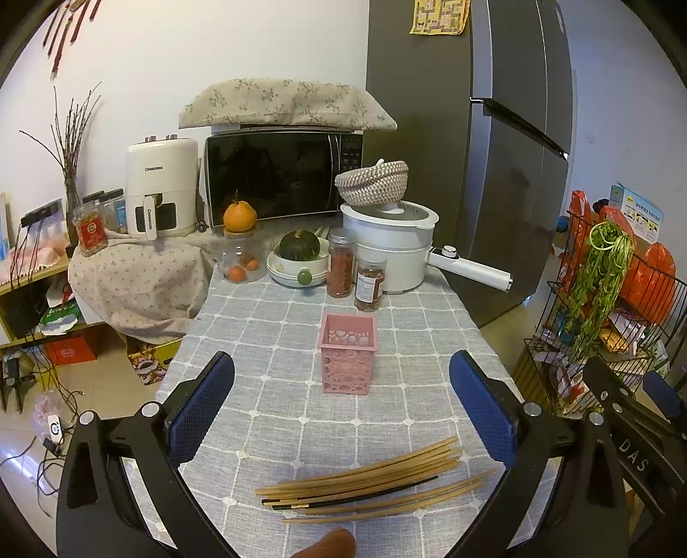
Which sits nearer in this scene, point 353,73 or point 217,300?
point 217,300

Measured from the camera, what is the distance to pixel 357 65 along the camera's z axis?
85.0 cm

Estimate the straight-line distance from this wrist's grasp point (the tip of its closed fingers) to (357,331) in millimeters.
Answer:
266

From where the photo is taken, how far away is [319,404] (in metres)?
0.356

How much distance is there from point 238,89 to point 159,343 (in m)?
0.753

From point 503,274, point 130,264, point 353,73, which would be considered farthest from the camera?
point 353,73

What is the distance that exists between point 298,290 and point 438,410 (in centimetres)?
40.8

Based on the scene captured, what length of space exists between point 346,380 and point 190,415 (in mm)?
314

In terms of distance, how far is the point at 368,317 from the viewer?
1.261 ft

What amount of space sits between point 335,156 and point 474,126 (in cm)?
40.1

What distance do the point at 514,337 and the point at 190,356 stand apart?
1.160m

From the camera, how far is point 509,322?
104.3 cm

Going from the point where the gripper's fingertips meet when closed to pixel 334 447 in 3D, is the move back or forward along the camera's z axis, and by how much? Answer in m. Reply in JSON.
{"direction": "forward", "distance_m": 0.162}

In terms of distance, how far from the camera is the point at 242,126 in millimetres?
550

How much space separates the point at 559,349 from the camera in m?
0.451

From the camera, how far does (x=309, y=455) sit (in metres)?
0.279

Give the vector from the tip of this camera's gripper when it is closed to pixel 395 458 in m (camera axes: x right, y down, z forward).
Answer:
(0.066, 0.189, 0.143)

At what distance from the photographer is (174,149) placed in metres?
0.542

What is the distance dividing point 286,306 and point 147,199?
46.0cm

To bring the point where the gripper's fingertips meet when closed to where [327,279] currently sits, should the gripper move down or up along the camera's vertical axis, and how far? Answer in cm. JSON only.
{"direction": "up", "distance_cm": 3.8}

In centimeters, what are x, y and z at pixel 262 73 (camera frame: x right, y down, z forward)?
(-30.6, -78.2, 73.6)

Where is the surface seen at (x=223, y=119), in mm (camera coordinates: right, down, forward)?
(-282, -378, 489)

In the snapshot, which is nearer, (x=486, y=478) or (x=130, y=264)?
(x=486, y=478)

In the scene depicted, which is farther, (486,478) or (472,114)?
(472,114)

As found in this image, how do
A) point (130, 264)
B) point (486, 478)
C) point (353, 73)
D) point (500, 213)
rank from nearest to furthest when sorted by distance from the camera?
point (486, 478)
point (130, 264)
point (500, 213)
point (353, 73)

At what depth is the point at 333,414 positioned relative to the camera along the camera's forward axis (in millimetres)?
340

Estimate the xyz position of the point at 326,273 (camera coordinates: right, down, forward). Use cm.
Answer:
(-4.0, -1.8, 61.7)
